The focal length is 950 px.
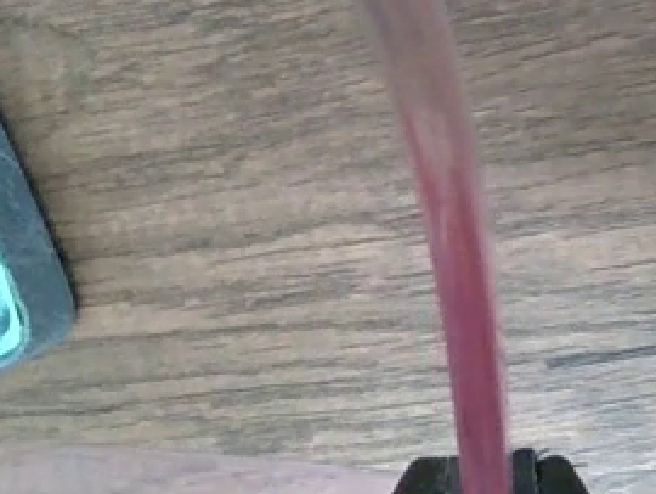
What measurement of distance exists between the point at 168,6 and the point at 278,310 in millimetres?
64

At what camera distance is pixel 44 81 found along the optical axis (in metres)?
0.208

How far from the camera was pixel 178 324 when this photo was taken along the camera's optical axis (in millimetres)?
204

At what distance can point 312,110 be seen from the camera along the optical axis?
0.183 metres

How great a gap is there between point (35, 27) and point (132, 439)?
0.293 feet

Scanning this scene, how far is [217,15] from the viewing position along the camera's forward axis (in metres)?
0.188

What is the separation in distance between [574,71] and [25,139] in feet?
0.391

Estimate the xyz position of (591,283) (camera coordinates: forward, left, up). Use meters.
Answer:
(0.166, -0.047, -0.007)

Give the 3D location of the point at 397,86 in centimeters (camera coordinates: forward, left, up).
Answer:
(17.5, -1.3, 3.0)

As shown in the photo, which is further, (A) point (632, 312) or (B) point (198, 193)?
(B) point (198, 193)

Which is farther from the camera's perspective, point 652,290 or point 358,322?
point 358,322

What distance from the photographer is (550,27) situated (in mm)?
161

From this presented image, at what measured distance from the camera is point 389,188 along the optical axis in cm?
17.9

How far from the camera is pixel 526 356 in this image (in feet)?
0.568

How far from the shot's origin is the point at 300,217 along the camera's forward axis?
0.188 metres

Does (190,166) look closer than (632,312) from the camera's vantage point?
No

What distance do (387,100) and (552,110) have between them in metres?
0.031
